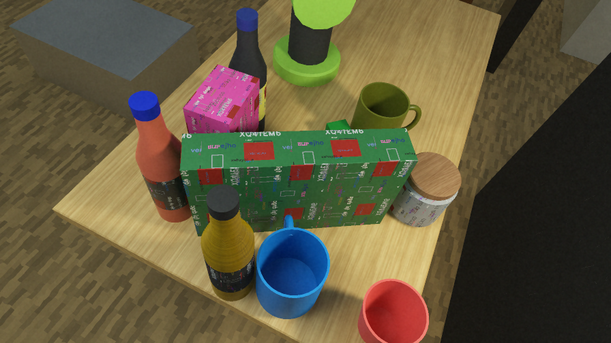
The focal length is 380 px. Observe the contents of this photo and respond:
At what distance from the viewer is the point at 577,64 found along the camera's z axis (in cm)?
224.2

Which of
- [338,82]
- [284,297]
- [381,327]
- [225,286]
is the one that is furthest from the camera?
[338,82]

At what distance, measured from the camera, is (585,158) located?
882mm

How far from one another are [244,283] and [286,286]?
0.264 ft

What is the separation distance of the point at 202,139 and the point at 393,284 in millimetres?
302

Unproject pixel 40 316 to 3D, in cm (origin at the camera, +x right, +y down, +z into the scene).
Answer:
(-80.8, 44.4, 115.5)

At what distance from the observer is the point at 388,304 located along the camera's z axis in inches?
20.75

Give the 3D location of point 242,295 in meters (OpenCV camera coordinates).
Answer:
(-0.086, 0.170, 0.517)

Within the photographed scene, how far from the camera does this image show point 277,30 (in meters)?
0.880

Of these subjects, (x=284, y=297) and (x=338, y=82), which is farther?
(x=338, y=82)

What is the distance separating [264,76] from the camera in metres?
0.591

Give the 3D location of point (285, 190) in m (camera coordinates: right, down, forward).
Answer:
(-0.026, 0.025, 0.494)

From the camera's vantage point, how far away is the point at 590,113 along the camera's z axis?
0.952m

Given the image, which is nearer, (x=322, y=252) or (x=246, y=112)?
(x=322, y=252)

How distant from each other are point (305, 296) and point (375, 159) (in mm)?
184

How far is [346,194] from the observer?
0.525 metres

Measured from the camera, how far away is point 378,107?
70.8cm

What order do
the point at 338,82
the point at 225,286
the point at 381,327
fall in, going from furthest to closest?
1. the point at 338,82
2. the point at 381,327
3. the point at 225,286

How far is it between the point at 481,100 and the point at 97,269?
74.09 inches

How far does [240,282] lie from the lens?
47.0cm

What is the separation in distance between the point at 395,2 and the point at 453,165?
2.026 ft

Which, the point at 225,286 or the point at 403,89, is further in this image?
the point at 403,89

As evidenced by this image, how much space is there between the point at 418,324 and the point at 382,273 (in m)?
0.107
